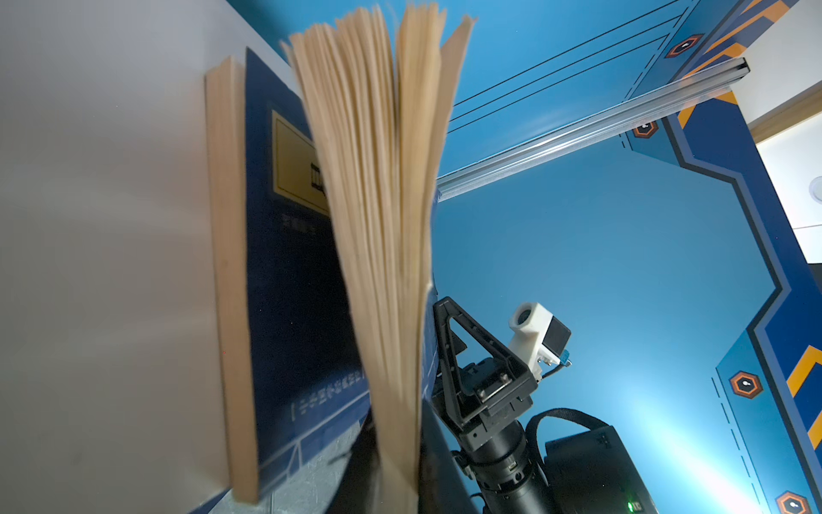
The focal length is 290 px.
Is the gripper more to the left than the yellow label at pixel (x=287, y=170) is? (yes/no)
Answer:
No
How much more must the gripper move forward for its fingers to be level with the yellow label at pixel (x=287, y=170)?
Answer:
Estimated 5.0 centimetres.
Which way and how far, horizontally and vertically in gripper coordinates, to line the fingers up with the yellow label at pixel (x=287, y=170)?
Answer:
Shift 4.2 centimetres left and 6.5 centimetres up.
